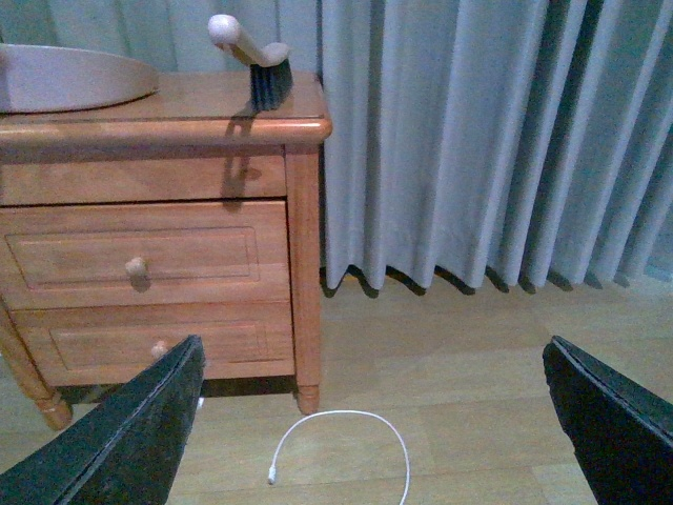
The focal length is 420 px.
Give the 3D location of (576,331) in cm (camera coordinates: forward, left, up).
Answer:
(94.6, -54.8, -17.0)

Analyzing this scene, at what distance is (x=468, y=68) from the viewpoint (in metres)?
0.763

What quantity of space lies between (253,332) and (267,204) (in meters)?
0.197

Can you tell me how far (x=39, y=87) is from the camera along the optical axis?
1.461 feet

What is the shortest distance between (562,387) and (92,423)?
0.095 meters

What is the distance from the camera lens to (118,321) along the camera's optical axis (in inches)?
21.83

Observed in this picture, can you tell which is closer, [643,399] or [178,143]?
[643,399]

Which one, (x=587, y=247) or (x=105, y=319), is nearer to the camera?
(x=105, y=319)

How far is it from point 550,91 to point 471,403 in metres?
0.592

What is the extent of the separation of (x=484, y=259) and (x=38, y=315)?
0.832 metres

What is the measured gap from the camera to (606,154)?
2.689 ft

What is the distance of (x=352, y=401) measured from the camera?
77.0 centimetres

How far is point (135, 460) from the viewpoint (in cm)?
7.3

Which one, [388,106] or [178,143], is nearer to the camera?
[178,143]

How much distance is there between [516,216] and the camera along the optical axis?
887 millimetres

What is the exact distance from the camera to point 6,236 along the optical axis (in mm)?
485

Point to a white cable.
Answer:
(339, 412)

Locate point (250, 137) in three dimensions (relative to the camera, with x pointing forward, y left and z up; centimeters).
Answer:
(43.9, 9.0, 12.6)
